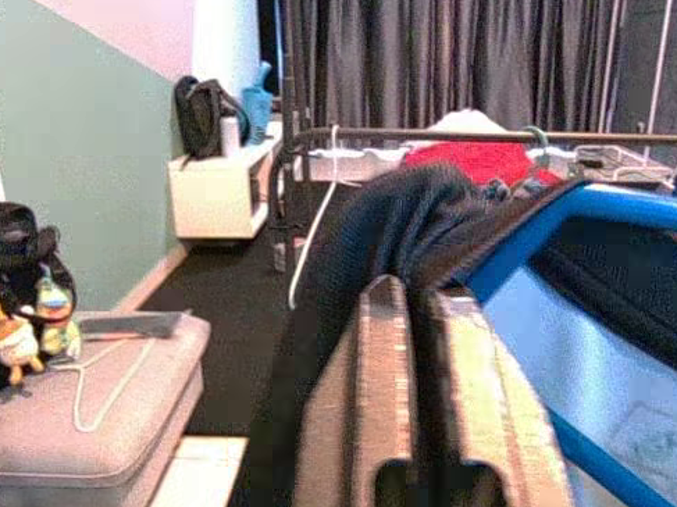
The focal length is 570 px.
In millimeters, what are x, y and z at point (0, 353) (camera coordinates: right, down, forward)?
(-562, 166, 974)

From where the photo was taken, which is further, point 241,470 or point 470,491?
point 241,470

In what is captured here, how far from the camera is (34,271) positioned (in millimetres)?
1059

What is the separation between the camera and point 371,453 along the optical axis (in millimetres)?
62

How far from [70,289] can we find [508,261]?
3.702 ft

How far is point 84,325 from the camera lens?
1.248 meters

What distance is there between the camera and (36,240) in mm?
1074

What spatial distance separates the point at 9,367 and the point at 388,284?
108.5 centimetres

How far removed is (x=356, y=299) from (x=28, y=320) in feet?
3.596

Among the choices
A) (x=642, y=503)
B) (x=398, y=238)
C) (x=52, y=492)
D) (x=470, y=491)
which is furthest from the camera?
(x=52, y=492)

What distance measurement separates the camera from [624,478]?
0.135 m

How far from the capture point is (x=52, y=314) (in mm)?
1060

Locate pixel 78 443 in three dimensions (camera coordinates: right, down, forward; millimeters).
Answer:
(-407, 298, 920)

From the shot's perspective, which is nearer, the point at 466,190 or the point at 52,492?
the point at 466,190

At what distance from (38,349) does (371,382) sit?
1113 millimetres

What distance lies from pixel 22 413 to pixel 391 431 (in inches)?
42.79

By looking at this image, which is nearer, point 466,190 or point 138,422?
point 466,190

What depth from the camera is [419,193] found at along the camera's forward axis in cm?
10.1

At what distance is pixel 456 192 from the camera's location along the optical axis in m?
0.103

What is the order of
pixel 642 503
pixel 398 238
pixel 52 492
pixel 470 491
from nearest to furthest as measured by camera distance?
pixel 470 491 → pixel 398 238 → pixel 642 503 → pixel 52 492

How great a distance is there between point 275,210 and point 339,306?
0.745 meters

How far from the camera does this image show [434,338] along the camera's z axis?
2.97 inches

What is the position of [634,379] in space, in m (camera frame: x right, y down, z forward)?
(0.069, 0.030, 0.130)
